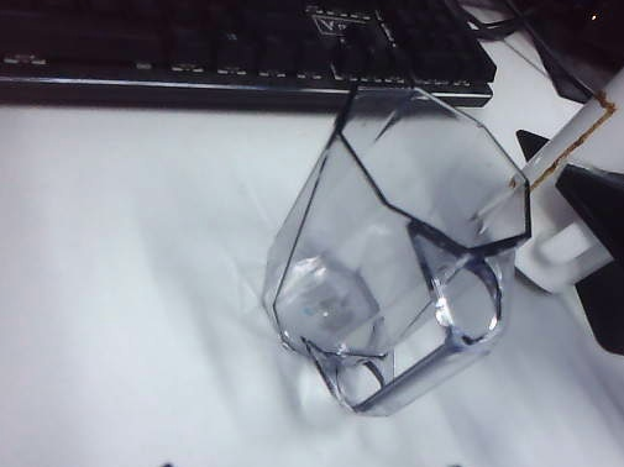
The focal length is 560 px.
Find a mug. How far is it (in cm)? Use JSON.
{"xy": [403, 229], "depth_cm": 17.2}
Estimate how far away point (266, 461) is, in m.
0.210
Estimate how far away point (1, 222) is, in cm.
21.9
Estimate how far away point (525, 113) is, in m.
0.499
